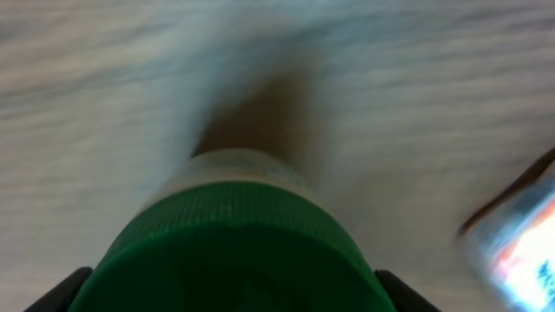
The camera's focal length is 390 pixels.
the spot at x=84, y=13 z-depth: 6 in
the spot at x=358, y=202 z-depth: 7 in
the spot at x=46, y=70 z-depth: 6 in
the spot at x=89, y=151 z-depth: 7 in
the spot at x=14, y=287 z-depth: 7 in
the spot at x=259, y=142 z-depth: 7 in
